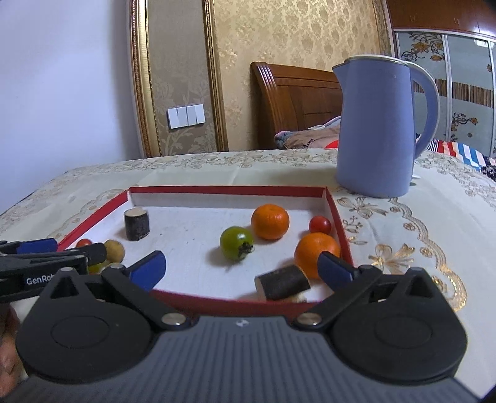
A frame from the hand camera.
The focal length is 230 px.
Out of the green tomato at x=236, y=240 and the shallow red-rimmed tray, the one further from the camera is the shallow red-rimmed tray.
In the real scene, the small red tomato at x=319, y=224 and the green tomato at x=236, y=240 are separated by 94 millimetres, point to point.
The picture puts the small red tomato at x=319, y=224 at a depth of 243 millimetres.
